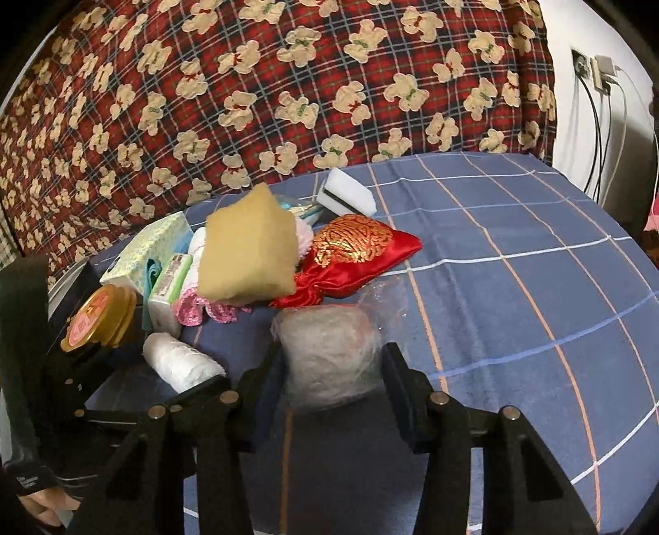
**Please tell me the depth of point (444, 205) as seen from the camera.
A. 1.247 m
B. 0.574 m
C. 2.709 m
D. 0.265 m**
D

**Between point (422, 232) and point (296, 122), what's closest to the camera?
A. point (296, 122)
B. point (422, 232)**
B

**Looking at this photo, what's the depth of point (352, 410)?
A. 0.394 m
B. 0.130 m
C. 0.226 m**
B

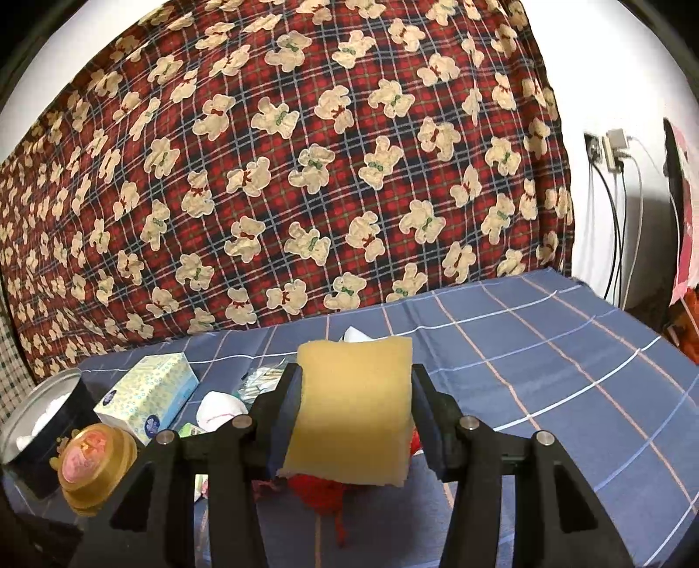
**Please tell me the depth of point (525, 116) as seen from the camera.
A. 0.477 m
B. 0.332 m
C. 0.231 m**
B

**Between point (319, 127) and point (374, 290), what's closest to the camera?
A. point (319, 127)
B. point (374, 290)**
A

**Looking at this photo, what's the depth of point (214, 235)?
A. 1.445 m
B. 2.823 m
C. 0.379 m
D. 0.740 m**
C

